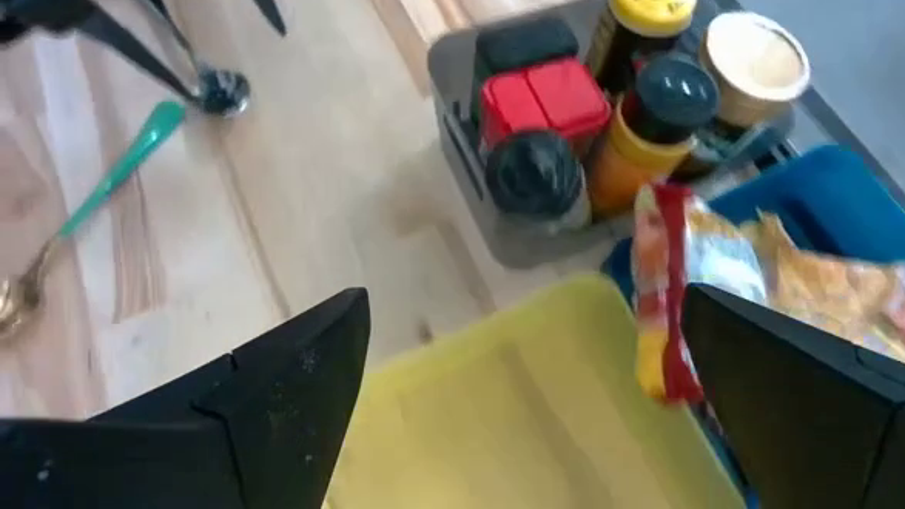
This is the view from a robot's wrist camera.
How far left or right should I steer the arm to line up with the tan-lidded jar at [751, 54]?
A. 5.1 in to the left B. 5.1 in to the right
B
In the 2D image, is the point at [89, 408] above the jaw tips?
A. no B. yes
A
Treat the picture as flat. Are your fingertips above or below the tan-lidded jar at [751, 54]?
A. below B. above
A
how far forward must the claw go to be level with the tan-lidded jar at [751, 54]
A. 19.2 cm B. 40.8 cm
A
